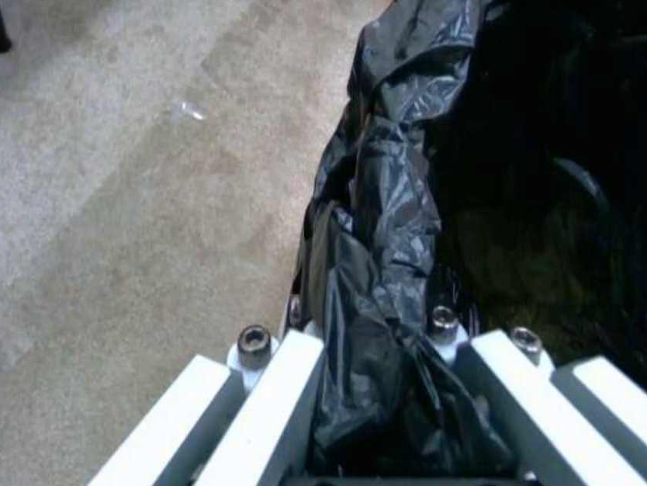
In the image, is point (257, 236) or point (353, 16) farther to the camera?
point (353, 16)

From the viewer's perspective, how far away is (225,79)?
0.582 m

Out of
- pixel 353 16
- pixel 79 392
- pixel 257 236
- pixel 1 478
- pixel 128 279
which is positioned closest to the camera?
pixel 1 478

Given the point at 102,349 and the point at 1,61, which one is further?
the point at 1,61

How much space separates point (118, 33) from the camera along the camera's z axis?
0.540 m

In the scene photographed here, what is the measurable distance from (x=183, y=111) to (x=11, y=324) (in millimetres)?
277

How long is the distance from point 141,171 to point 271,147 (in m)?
0.181

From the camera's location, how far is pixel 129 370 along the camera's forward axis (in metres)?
0.380

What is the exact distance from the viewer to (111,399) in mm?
364

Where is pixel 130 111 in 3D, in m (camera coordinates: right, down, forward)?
(-0.254, -0.130, 0.496)

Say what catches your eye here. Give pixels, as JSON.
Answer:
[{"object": "black bag liner", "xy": [381, 262]}]

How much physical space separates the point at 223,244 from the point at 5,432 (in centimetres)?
23.9

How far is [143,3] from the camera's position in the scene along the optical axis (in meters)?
0.582

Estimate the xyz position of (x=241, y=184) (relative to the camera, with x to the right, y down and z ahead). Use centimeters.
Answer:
(-11.2, -6.0, 51.8)

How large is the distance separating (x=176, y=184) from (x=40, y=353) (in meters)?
0.198

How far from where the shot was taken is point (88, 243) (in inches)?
16.20

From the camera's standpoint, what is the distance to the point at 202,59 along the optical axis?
582 mm

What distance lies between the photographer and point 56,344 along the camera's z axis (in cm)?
36.5
